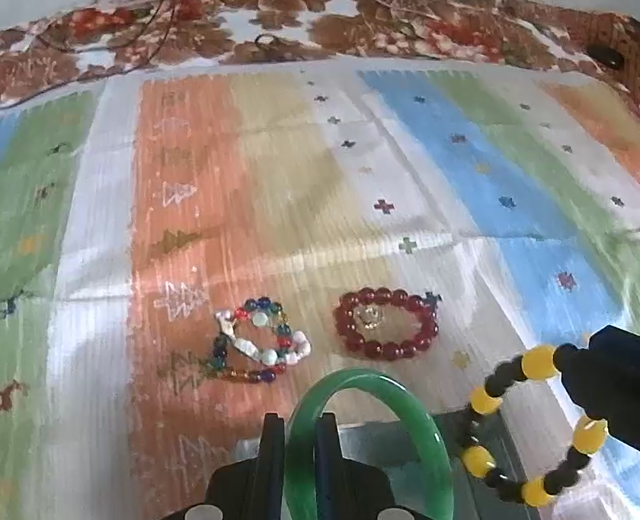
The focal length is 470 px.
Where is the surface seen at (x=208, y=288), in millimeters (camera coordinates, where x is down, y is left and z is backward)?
(21, 85, -351)

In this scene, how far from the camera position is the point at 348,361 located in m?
0.316

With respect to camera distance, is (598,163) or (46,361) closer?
(46,361)

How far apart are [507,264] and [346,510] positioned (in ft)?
1.140

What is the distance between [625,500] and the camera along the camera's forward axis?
0.761 feet

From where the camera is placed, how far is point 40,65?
65.3cm

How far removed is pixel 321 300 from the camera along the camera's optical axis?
35.0 centimetres

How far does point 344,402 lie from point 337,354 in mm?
42

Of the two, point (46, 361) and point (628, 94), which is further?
point (628, 94)

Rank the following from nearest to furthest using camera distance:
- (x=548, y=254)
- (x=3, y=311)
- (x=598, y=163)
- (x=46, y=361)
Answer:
(x=46, y=361) → (x=3, y=311) → (x=548, y=254) → (x=598, y=163)

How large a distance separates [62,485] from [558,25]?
1180 mm

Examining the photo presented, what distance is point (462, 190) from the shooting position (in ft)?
1.515

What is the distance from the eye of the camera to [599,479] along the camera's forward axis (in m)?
0.239

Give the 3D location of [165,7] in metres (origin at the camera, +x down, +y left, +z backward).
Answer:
(-0.498, 0.288, -0.781)

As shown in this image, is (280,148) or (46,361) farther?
(280,148)

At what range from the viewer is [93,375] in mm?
285

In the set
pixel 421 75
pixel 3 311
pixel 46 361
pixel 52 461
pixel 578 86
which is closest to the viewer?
pixel 52 461

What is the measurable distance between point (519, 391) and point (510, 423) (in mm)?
26

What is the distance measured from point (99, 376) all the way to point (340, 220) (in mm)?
237

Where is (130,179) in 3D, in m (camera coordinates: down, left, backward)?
(-0.085, 0.188, -0.439)

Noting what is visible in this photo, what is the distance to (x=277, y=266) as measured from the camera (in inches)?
14.55

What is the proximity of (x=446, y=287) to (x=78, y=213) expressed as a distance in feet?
1.105

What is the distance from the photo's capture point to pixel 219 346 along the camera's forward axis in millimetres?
315
